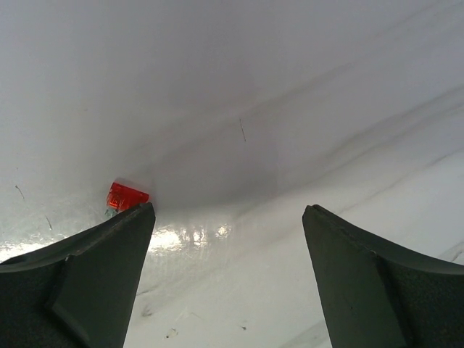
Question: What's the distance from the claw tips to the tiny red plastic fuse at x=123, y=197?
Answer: 5.1 cm

